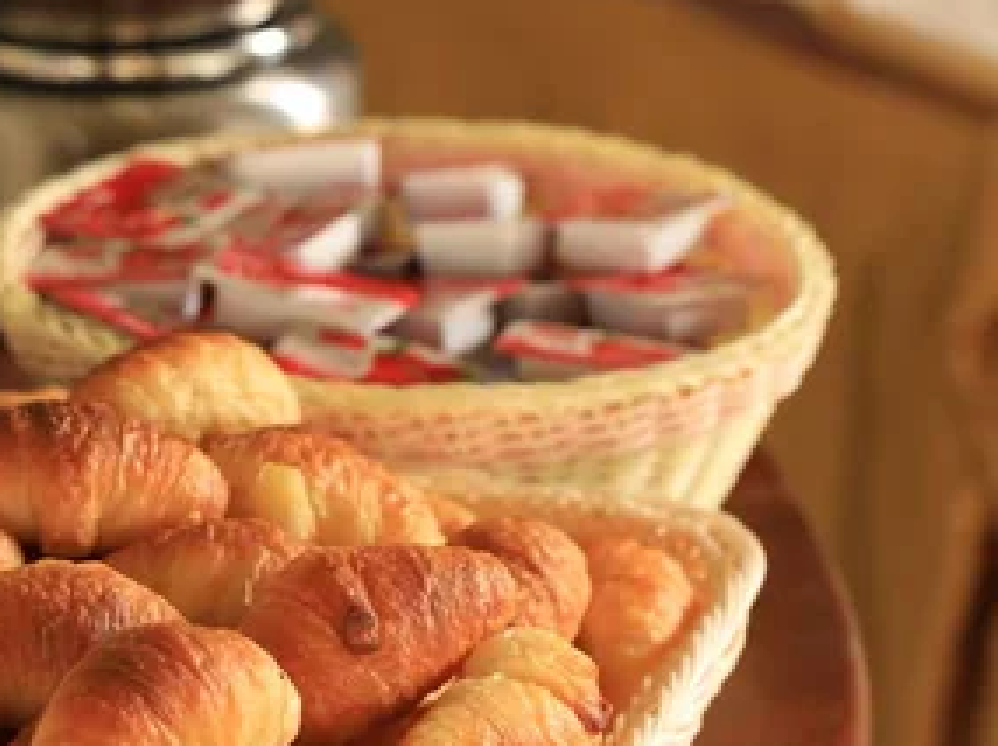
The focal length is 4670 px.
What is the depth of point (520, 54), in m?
2.025
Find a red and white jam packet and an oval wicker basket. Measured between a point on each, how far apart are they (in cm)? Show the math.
Red and white jam packet: at (292, 295), depth ≈ 131.5 cm
Oval wicker basket: at (509, 418), depth ≈ 124.8 cm
Offset across the image ≈ 6.7 cm
Depth offset = 131.5 - 124.8 = 6.7 cm
Distance = √(offset across the image² + depth offset²) = √(6.7² + 6.7²) = 9.5 cm
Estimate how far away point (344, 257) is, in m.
1.368
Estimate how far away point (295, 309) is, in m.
1.310
